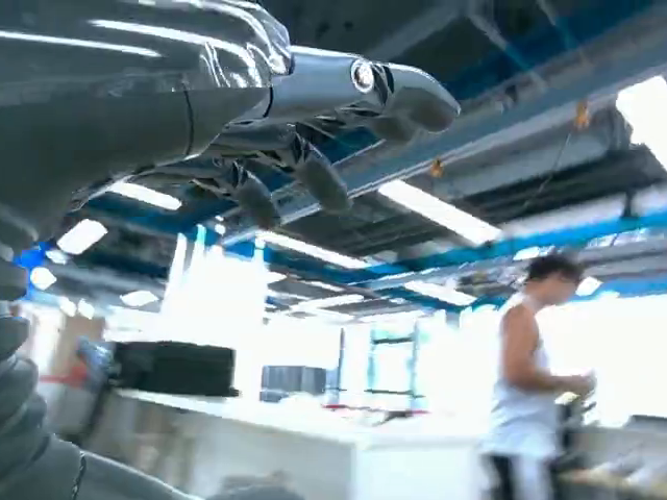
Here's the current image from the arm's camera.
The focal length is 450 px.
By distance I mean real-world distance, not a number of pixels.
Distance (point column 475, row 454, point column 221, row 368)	654 millimetres
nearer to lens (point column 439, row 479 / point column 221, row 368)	Point column 439, row 479
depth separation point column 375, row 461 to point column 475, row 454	78 millimetres
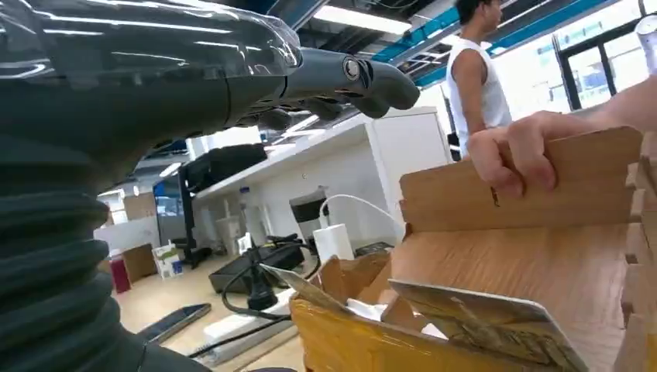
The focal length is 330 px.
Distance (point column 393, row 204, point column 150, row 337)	406 millimetres
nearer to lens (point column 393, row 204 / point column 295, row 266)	Point column 393, row 204
